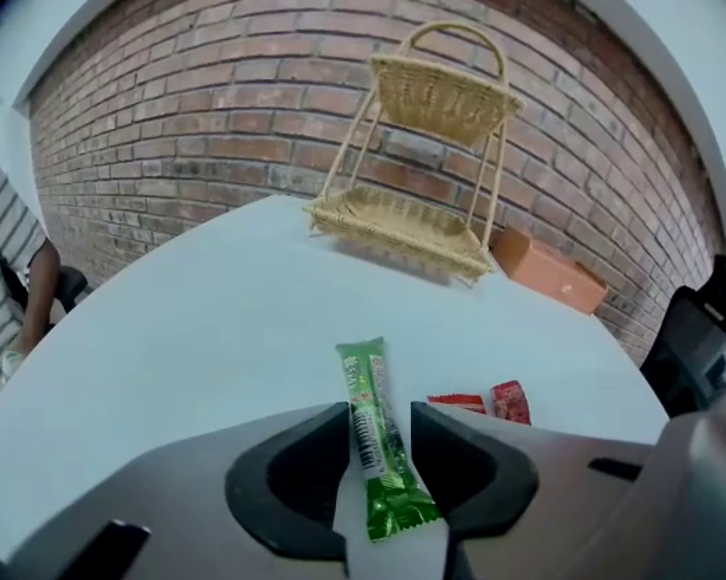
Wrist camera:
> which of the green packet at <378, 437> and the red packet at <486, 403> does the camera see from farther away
the red packet
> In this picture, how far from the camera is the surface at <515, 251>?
34.5 cm
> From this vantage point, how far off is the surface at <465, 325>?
19.8 cm
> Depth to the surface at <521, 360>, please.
16.8 cm
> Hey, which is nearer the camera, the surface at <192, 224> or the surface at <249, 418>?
the surface at <249, 418>
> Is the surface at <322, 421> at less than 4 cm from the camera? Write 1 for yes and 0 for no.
0
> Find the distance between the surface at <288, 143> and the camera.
39.9 cm
